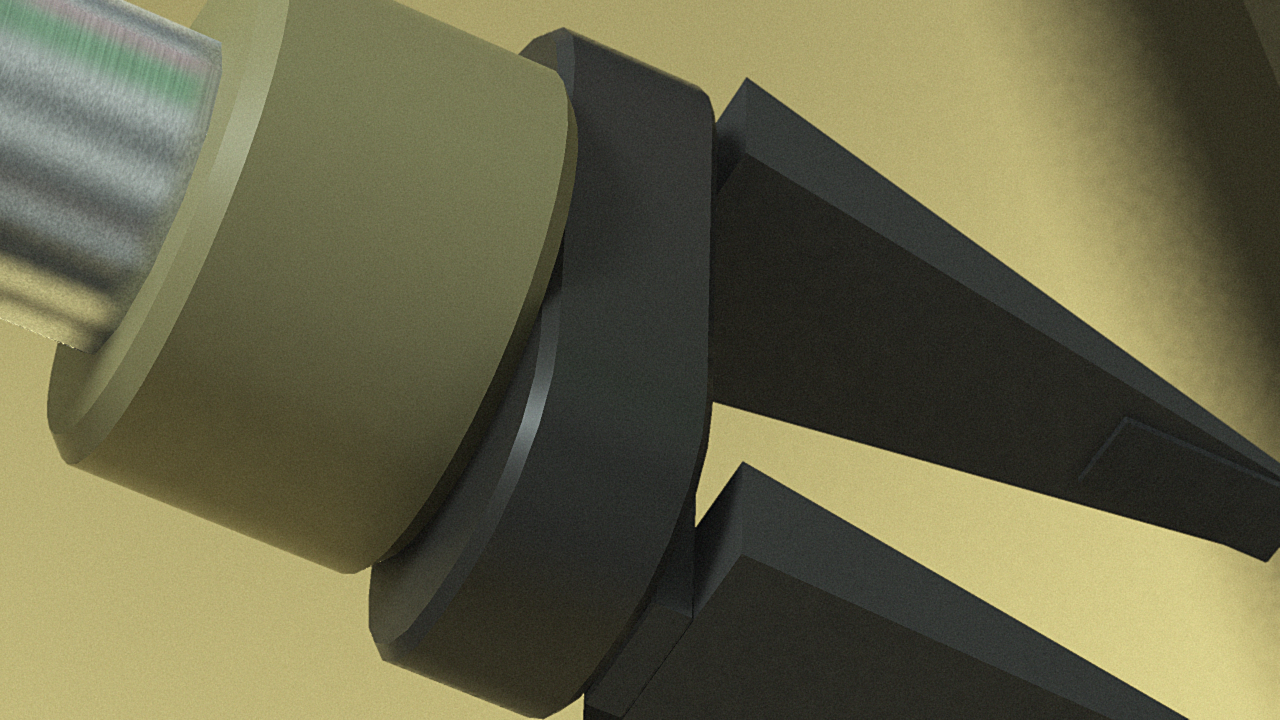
Input: Less than 20in from the camera: is that where pixel (443, 20) is? Answer yes or no.
Output: no
Input: How far does pixel (568, 542) lie from the point of view of this shot?
Output: Approximately 23.2in.
Input: Please give distance of pixel (312, 457) from pixel (1030, 581).
Output: roughly 9.3in
Input: Report the point-to-point distance between pixel (929, 297) and pixel (568, 542).
Output: 3.9in
Input: Is pixel (312, 457) out past 50in from the camera? Answer yes or no.
Output: no
Input: Depth to pixel (382, 183), please.
Output: Estimated at 23.3in.
Input: How far does pixel (960, 201) lie from the point of view of this shot?
Output: That's 34.0in.
